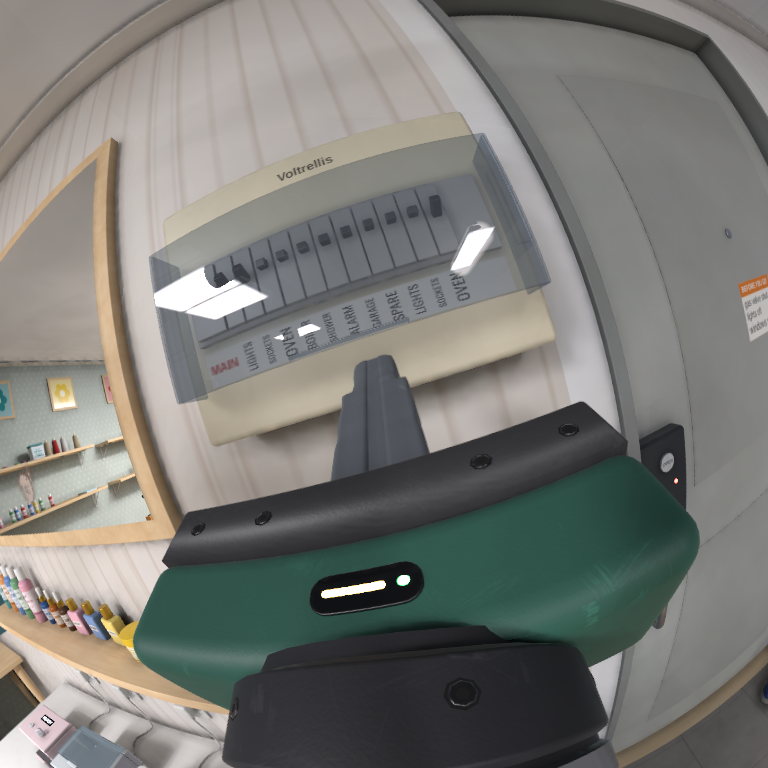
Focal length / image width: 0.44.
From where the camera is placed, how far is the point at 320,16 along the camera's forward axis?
12.24 inches

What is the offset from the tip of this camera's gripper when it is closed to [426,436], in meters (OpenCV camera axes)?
(0.045, 0.056, 0.153)

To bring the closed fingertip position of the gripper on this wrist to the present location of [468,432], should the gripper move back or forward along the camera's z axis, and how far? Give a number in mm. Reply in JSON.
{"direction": "forward", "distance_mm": 150}

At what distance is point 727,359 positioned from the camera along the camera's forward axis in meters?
0.370

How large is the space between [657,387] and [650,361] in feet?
0.135

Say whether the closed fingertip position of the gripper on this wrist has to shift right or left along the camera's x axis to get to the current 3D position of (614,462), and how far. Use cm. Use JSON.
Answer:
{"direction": "right", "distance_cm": 4.5}

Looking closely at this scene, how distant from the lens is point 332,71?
0.319 meters

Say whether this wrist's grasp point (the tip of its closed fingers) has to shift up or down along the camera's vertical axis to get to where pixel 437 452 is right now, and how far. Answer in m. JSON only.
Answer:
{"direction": "down", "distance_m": 0.019}

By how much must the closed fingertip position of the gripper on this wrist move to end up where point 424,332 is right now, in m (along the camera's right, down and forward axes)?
(0.034, -0.037, 0.075)

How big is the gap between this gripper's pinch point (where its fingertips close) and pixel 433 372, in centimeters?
8.6

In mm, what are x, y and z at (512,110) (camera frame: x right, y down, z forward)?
(158, -336, 301)

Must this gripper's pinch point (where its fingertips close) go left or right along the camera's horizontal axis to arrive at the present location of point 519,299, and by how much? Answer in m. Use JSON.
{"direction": "right", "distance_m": 0.112}

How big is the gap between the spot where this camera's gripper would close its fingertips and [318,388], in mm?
96

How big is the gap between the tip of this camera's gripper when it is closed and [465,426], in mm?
178

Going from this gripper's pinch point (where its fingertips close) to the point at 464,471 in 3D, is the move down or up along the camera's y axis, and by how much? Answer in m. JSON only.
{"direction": "down", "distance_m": 0.021}

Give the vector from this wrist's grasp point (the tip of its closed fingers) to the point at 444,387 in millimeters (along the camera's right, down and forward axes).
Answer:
(63, 7, 149)

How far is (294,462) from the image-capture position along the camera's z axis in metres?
0.348

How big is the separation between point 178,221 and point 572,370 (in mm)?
436

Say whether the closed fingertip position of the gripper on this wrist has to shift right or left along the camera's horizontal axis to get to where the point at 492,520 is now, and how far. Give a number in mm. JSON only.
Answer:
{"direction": "right", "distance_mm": 21}

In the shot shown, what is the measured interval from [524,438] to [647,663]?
2.971 feet
